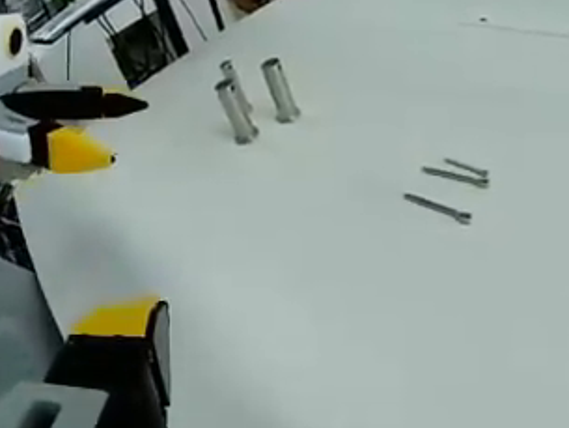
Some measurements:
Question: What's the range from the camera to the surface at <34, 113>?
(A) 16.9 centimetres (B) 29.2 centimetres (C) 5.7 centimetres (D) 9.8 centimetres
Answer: (B) 29.2 centimetres

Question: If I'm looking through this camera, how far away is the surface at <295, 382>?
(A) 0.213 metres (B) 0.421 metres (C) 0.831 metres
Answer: (A) 0.213 metres

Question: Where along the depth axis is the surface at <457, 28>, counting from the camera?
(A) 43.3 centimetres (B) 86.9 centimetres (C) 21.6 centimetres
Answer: (A) 43.3 centimetres

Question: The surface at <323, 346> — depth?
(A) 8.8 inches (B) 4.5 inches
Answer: (A) 8.8 inches

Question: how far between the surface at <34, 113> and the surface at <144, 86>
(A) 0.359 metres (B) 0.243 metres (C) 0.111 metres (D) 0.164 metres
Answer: (A) 0.359 metres

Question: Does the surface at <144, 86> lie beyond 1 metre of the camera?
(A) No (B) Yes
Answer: (A) No

